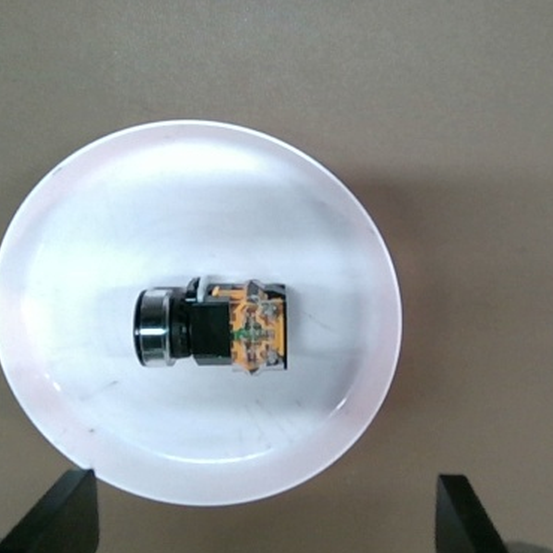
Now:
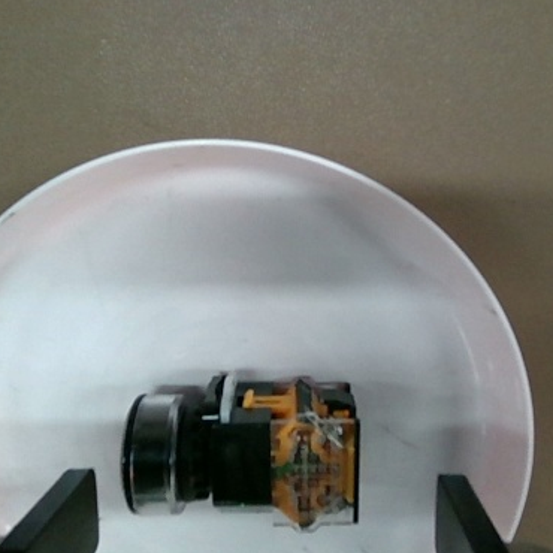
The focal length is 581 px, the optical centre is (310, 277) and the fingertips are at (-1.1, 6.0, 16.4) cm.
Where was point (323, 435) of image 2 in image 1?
[263, 311]
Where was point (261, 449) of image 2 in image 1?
[223, 320]
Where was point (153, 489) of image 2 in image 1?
[155, 349]
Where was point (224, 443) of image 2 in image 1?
[200, 315]
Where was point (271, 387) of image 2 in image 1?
[231, 286]
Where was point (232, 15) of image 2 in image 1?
[201, 35]
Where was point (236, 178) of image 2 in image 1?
[207, 146]
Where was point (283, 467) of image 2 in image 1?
[238, 332]
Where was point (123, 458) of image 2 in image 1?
[134, 331]
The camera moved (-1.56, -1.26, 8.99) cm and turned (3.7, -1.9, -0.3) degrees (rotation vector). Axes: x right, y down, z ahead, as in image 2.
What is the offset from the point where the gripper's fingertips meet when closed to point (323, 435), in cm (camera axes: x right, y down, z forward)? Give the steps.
In image 1: (263, 311)
Lens distortion: small
Without the rotation = (263, 311) rotated by (-3.7, 1.9, 0.3) degrees = (282, 349)
Disparity in y = 349 - 435 = -86 px
Pixels from centre = 349 - 277 = 72 px
Depth = (focal length * move down - pixels from centre * move ahead) / disparity = (581 * (-1.26) - 72 * 8.99) / (-86) = (-732.06 - 647.28) / (-86) = -1379.34 / (-86) = 16.0 cm
Right of the camera = (x - centre x) * depth / focal length = (323 - 310) * 16.0 / 581 = 0.4 cm
Down from the camera = (y - centre y) * depth / focal length = (435 - 277) * 16.0 / 581 = 4.4 cm
Offset = (right, down, depth) - fingertips = (0.4, 4.4, 16.0) - (-1.1, 6.0, 16.4) = (1.5, -1.6, -0.4) cm
Between the fingers? maybe
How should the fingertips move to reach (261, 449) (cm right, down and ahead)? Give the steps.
In image 1: (223, 320)
Lens distortion: small
Without the rotation = (223, 320) rotated by (-3.7, 1.9, 0.3) degrees = (242, 357)
Disparity in y = 357 - 449 = -92 px
Pixels from centre = 357 - 277 = 80 px
Depth = (focal length * move down - pixels from centre * move ahead) / disparity = (581 * (-1.26) - 80 * 8.99) / (-92) = (-732.06 - 719.2) / (-92) = -1451.26 / (-92) = 15.8 cm
Right of the camera = (x - centre x) * depth / focal length = (261 - 310) * 15.8 / 581 = -1.3 cm
Down from the camera = (y - centre y) * depth / focal length = (449 - 277) * 15.8 / 581 = 4.7 cm
Offset = (right, down, depth) - fingertips = (-1.3, 4.7, 15.8) - (-1.1, 6.0, 16.4) = (-0.2, -1.3, -0.6) cm
Between the fingers? maybe
